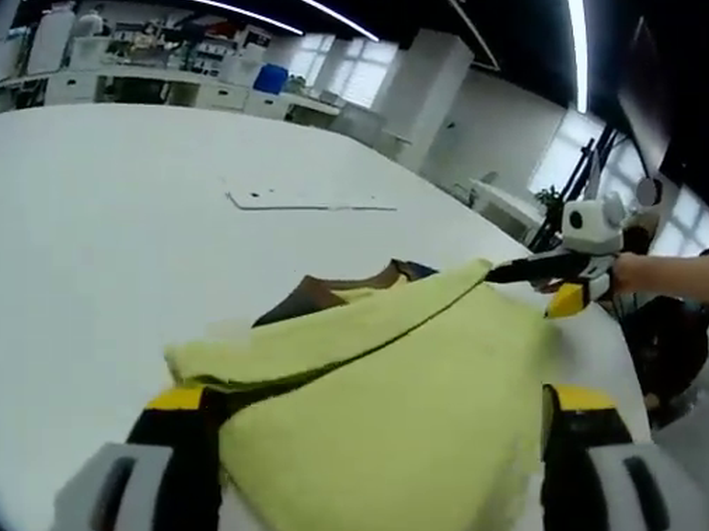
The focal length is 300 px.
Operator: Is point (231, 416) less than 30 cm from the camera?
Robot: Yes.
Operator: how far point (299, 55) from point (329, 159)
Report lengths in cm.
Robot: Approx. 702 cm.
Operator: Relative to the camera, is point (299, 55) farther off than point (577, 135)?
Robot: Yes.
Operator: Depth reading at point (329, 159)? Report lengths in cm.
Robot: Approx. 63 cm.
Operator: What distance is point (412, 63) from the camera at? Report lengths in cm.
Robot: Approx. 366 cm.
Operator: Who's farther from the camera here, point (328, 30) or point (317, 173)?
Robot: Point (328, 30).
